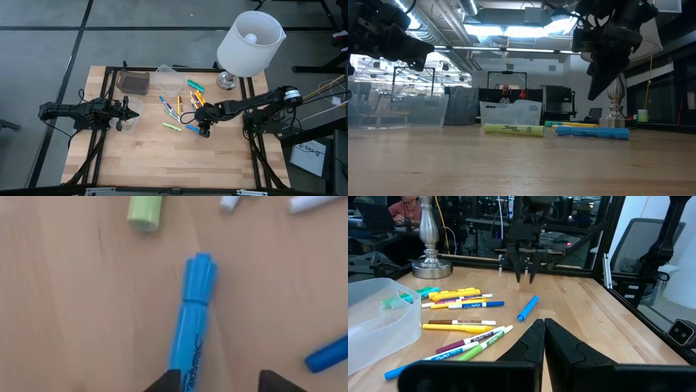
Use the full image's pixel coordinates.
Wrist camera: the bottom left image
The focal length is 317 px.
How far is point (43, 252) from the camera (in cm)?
19.5
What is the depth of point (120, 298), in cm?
18.9
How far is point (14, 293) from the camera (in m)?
0.20
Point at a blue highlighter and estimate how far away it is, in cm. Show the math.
Position in the image: (192, 337)
Opposite edges: (169, 361), (197, 366)
Size in the image = sqrt((197 - 169)**2 + (366 - 361)**2) = 28 px
Actual size ~ 1.6 cm
Distance = focal length * actual size / size in the image = 317 * 1.6 / 28 = 18.1 cm
